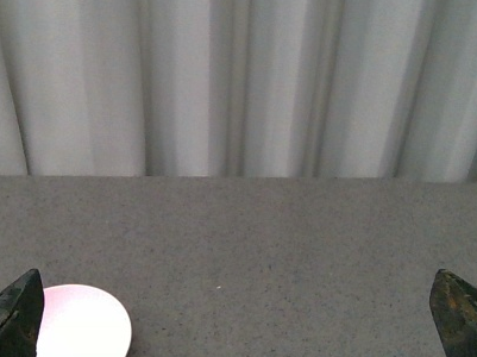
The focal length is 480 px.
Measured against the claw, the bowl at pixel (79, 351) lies left.
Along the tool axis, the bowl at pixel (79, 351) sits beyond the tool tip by 8.5 inches.
